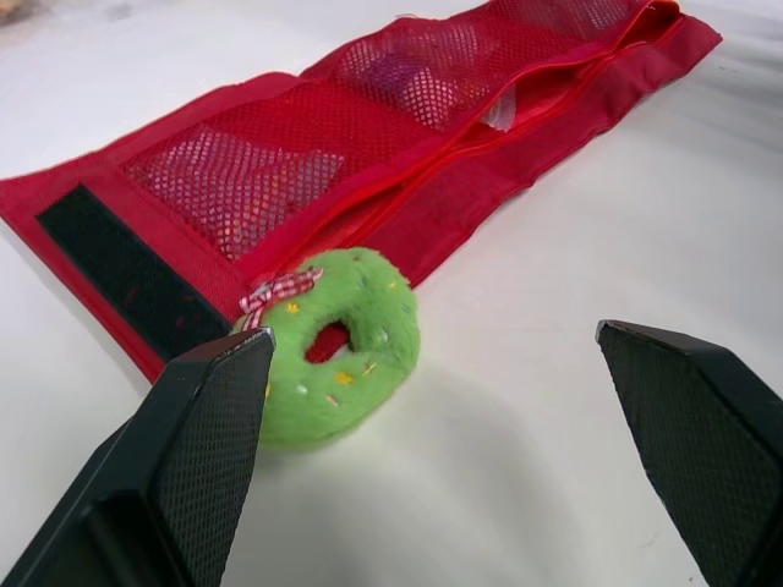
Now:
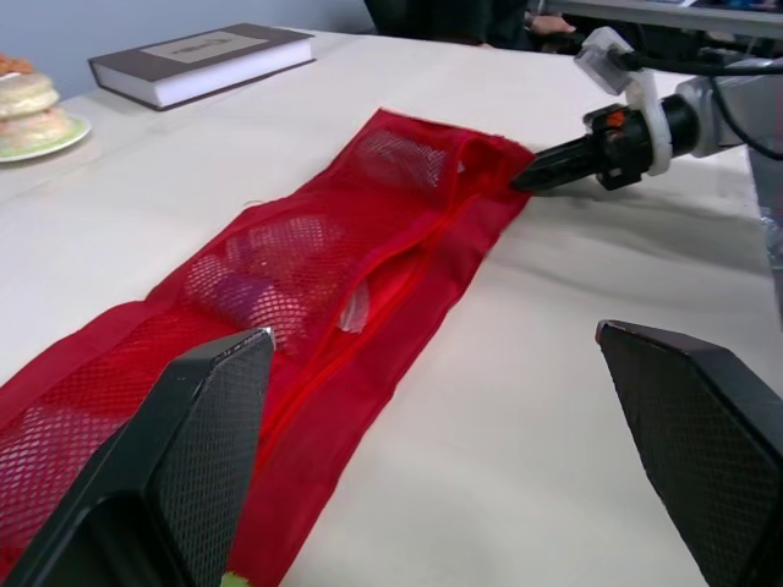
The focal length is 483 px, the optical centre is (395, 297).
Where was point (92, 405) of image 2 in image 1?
[254, 129]
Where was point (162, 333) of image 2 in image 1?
[317, 93]
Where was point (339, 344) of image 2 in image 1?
[484, 135]
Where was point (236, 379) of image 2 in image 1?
on the gripper
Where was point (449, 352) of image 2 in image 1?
[590, 171]
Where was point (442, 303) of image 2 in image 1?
[591, 128]
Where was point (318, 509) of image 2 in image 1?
[450, 247]
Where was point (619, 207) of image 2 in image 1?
out of view
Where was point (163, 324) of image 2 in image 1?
[319, 88]
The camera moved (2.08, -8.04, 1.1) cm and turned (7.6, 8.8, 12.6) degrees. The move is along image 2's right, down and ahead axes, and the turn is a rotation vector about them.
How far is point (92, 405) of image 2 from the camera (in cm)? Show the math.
In image 1: (254, 129)
Lens distortion: small
Corrected for the turn = (254, 129) rotated by (-7.6, -8.8, -12.6) degrees = (148, 233)
Shift in y = 233 - 405 = -172 px
Pixels from centre = 233 - 297 = -64 px
Depth = (focal length * move down - pixels from centre * move ahead) / shift = (483 * (-8.04) - (-64) * 1.1) / (-172) = (-3883.32 - (-70.4)) / (-172) = -3812.92 / (-172) = 22.2 cm
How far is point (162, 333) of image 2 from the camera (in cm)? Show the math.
In image 1: (317, 93)
Lens distortion: small
Corrected for the turn = (317, 93) rotated by (-7.6, -8.8, -12.6) degrees = (208, 187)
Shift in y = 187 - 333 = -146 px
Pixels from centre = 187 - 297 = -110 px
Depth = (focal length * move down - pixels from centre * move ahead) / shift = (483 * (-8.04) - (-110) * 1.1) / (-146) = (-3883.32 - (-121)) / (-146) = -3762.32 / (-146) = 25.8 cm
